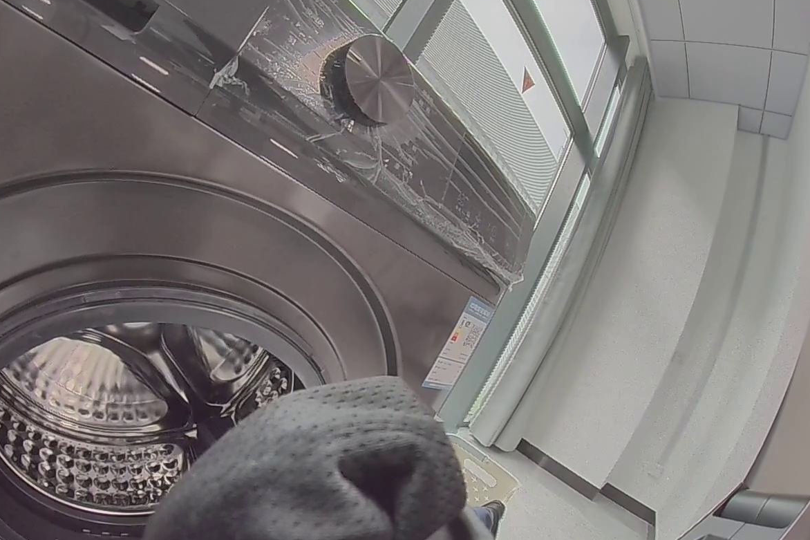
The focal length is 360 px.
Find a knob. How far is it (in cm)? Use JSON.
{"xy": [366, 76], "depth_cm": 21.3}
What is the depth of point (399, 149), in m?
0.253
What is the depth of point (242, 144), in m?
0.193
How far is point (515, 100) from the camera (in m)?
1.581
